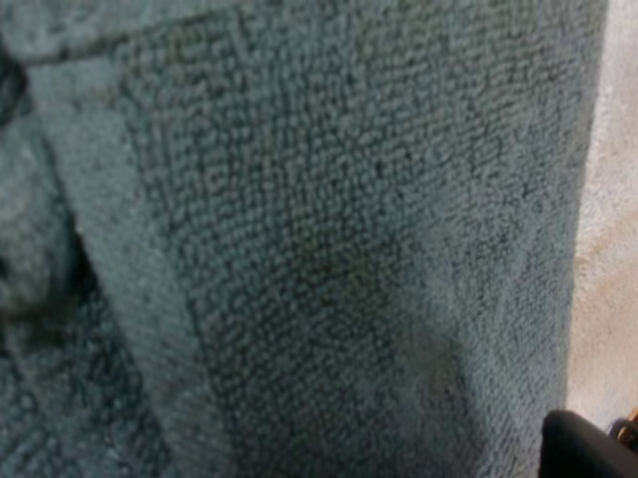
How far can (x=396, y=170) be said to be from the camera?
109mm

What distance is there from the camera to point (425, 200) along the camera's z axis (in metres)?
0.116

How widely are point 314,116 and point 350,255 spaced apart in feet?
0.082

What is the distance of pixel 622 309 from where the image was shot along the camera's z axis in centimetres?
30.5

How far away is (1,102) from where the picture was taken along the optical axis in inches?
2.78

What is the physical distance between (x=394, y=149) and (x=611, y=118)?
0.137m

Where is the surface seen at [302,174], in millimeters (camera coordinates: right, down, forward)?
(-5, -12, 95)

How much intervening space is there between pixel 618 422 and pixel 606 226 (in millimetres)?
184

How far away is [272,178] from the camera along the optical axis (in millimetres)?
91

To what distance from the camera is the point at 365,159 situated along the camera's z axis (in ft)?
0.339

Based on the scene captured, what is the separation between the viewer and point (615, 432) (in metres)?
0.367

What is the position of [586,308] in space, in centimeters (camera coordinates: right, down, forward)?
(10.7, 2.5, 25.8)

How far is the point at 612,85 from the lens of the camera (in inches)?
8.01

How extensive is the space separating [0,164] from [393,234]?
6.5 cm

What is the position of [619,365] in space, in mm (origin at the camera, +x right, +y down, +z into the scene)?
(160, 65, 341)

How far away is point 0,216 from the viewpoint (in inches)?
2.76

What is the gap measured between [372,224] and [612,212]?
6.84 inches

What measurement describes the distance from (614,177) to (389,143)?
0.529 feet
